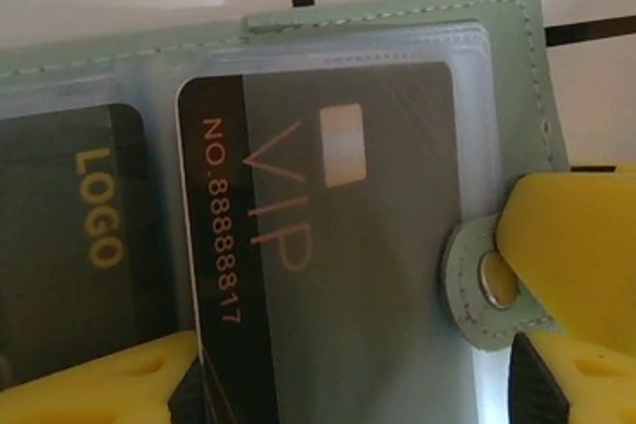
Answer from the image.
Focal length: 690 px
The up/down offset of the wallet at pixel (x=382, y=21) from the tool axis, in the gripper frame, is 3.5 cm up.
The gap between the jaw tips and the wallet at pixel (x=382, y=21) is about 5.4 cm.
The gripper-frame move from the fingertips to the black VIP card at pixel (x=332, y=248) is 0.6 cm to the left, 0.8 cm up and 1.5 cm forward.
